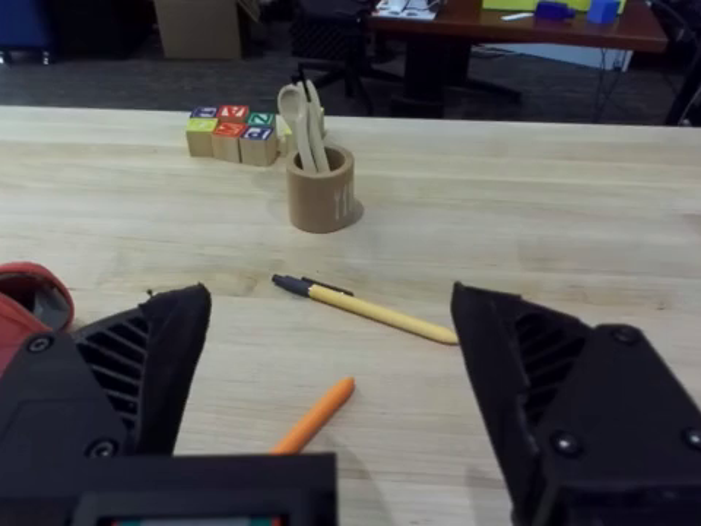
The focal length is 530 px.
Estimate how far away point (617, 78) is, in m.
2.88
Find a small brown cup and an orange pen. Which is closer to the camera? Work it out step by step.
Small brown cup: at (326, 211), depth ≈ 45.1 cm
Orange pen: at (339, 393), depth ≈ 33.0 cm
Depths: 33.0 < 45.1
Answer: orange pen
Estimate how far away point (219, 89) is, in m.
2.84
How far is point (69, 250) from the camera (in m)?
0.45
